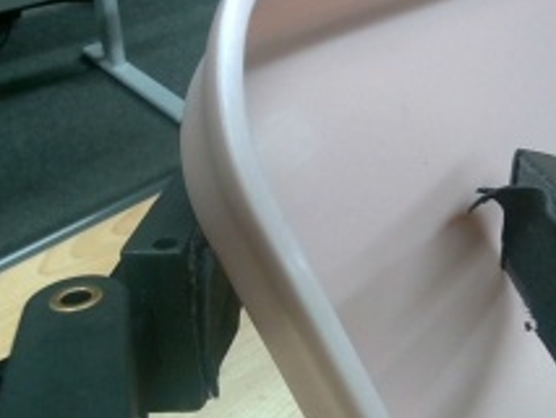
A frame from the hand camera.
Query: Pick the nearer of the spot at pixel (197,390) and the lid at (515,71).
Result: The spot at pixel (197,390).
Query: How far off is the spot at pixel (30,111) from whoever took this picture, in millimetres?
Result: 1602 millimetres.
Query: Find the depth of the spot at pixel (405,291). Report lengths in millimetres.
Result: 104 millimetres.
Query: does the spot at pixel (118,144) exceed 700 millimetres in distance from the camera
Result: Yep.
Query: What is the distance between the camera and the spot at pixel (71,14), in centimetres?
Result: 205.3 centimetres.
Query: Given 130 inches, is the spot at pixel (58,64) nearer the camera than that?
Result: Yep.
